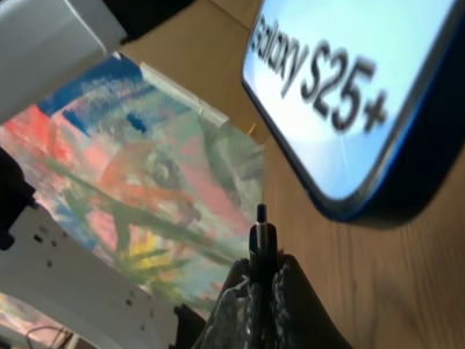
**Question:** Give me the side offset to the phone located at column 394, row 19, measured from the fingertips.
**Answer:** right by 1.5cm

